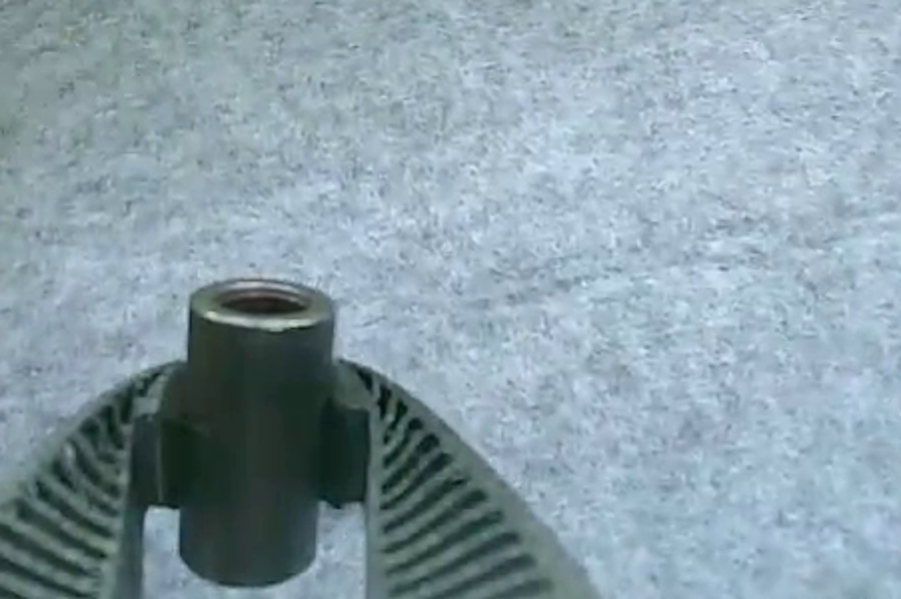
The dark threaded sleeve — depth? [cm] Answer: About 11 cm.
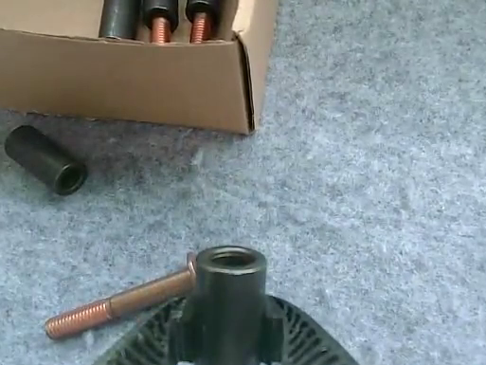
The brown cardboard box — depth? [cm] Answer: About 17 cm.
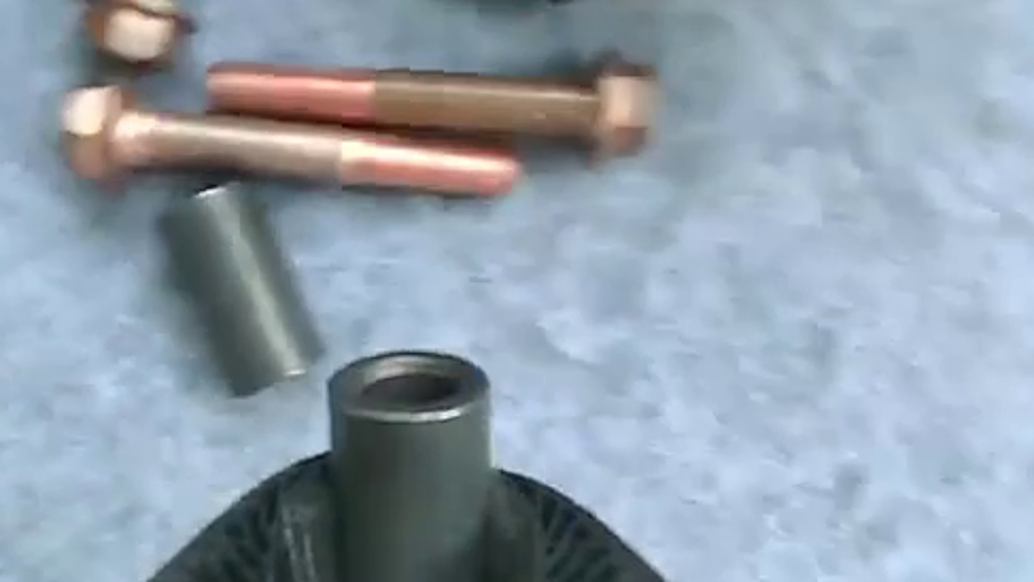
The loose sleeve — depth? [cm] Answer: About 17 cm.
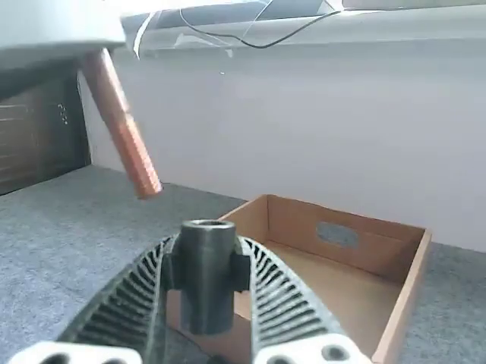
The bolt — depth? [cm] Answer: About 12 cm.
